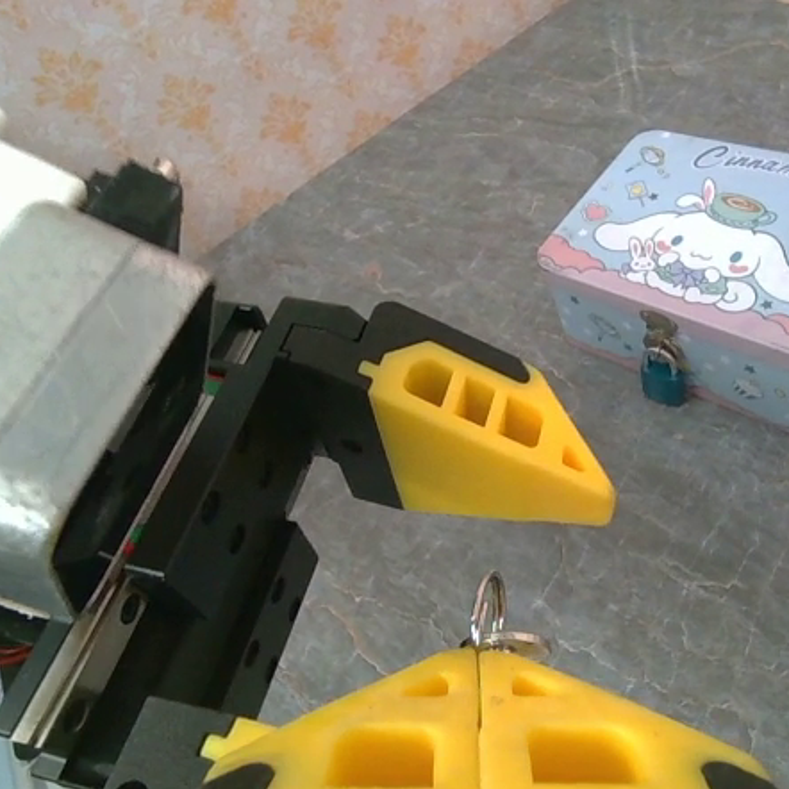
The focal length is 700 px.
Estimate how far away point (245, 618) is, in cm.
16.2
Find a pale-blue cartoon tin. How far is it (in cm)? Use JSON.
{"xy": [745, 266], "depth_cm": 36.0}
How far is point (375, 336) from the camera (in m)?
0.159
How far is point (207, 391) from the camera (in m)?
0.151
